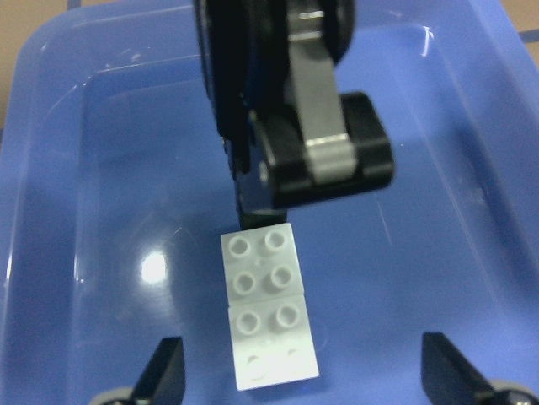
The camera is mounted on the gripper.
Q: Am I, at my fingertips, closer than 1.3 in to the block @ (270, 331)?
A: Yes.
